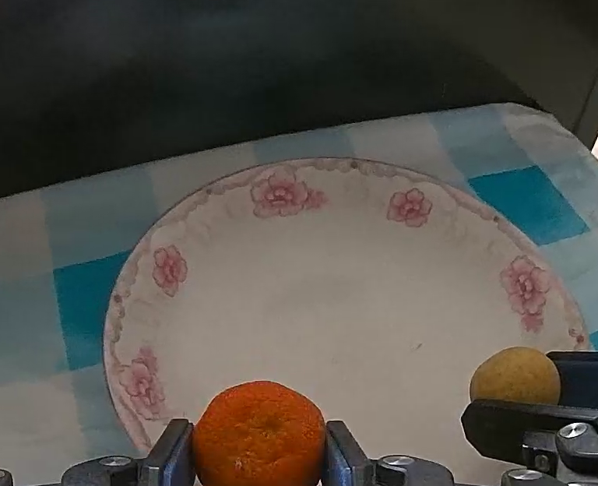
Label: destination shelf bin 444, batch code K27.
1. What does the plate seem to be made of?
It seems to be made of glazed ceramic.
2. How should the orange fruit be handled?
Grip it gently so the soft peel isn't crushed or torn.
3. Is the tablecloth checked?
Yes, it has a checked pattern.
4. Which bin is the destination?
Bin 444.
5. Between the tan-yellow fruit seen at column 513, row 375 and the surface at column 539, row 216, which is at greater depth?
the surface at column 539, row 216
